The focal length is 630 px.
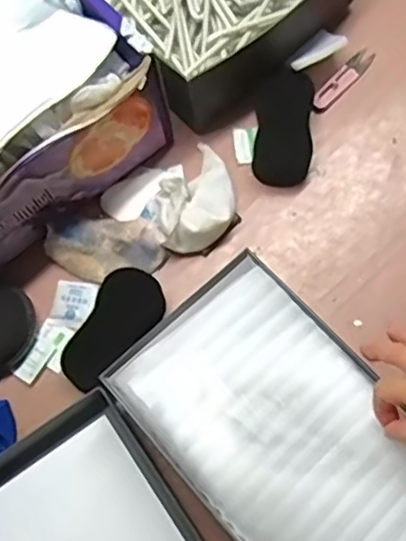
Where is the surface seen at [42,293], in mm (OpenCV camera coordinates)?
(-170, 25, 681)

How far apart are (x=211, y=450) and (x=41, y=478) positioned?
0.183 m

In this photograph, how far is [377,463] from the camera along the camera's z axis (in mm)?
506

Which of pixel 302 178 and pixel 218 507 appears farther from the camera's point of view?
pixel 302 178

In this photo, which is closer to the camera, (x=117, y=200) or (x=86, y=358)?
(x=86, y=358)

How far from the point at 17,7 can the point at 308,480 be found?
510 mm

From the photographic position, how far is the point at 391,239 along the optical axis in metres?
0.657

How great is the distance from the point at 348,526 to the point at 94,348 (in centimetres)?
28.7

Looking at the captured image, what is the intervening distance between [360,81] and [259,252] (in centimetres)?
24.1

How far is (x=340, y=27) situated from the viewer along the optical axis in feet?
2.476

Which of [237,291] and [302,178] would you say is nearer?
[237,291]

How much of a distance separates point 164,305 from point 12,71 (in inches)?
10.29

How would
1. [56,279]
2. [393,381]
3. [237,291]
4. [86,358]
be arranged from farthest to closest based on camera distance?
[56,279] > [86,358] > [237,291] > [393,381]

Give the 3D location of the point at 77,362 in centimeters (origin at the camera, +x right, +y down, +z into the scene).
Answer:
(-12.1, 9.0, 61.8)

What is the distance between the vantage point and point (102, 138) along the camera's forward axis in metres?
0.630

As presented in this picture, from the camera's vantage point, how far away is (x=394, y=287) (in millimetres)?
638

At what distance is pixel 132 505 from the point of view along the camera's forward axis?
1.930 ft

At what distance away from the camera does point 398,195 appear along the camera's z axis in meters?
0.672

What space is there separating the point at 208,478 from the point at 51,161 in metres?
0.316

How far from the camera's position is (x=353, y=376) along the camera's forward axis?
52.9cm

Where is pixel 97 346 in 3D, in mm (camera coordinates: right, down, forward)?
(-103, 75, 625)

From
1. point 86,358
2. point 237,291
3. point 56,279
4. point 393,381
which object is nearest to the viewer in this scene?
point 393,381

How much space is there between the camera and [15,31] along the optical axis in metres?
0.600
